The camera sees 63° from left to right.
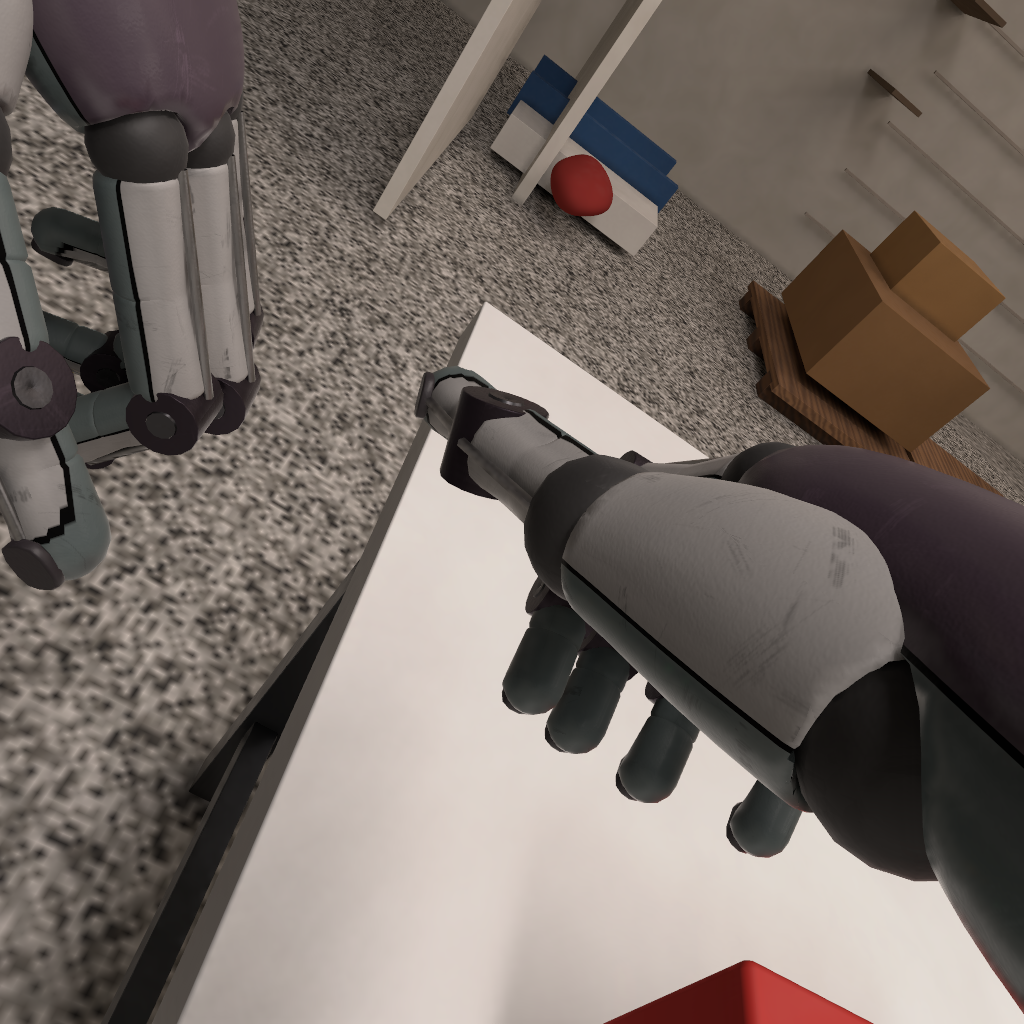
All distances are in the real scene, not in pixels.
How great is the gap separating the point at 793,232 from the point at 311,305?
4733 mm

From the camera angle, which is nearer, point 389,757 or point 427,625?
point 389,757

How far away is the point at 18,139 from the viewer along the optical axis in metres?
1.979

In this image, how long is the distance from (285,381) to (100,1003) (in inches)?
52.17

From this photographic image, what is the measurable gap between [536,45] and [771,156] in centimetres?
174.9

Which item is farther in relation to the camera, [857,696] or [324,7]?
[324,7]

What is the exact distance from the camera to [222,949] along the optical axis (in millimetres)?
319

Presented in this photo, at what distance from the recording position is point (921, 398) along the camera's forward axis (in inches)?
154.19

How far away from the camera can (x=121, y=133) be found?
0.471ft

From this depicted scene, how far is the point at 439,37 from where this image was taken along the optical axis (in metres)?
4.804

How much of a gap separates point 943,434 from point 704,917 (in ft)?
19.871

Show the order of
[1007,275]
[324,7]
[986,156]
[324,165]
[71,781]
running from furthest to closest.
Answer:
[1007,275]
[986,156]
[324,7]
[324,165]
[71,781]

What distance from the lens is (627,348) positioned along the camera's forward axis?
11.071 feet

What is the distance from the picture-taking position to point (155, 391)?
173 millimetres

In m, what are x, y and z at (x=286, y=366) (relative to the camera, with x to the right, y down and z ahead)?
(-0.546, -0.352, 2.012)

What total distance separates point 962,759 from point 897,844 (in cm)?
1.3

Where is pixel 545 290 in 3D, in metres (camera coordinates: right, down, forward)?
(0.132, -0.871, 3.268)

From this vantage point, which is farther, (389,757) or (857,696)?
(389,757)

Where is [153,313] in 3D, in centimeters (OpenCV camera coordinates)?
(-7.1, -3.9, 16.4)

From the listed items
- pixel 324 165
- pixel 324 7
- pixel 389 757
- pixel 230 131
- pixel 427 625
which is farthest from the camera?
pixel 324 7

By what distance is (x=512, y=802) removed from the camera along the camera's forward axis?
0.444 meters

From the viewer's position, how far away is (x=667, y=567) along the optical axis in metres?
0.097

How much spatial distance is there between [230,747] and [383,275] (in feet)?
5.870
